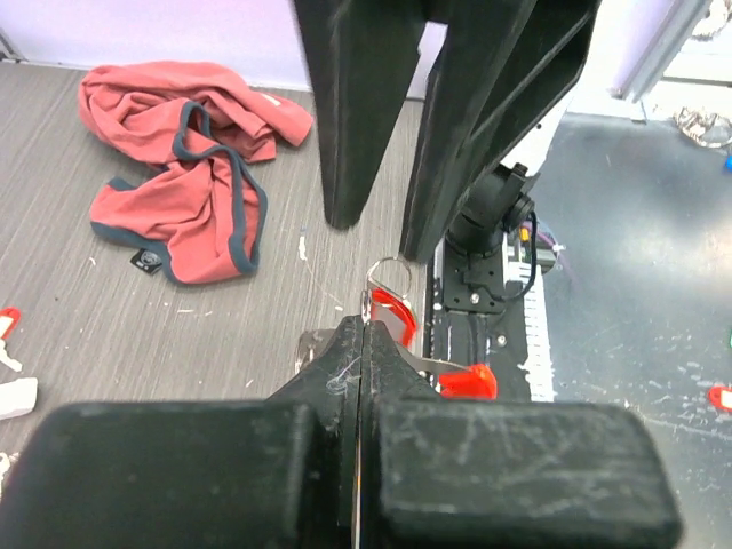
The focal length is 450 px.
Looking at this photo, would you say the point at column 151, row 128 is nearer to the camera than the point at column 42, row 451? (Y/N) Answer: N
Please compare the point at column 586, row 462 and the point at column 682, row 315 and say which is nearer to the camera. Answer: The point at column 586, row 462
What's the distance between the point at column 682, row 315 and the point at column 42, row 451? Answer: 24.1 inches
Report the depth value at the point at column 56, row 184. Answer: 22.6 inches
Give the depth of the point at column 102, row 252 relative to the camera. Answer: 20.8 inches
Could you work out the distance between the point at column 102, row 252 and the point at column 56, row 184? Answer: 5.3 inches
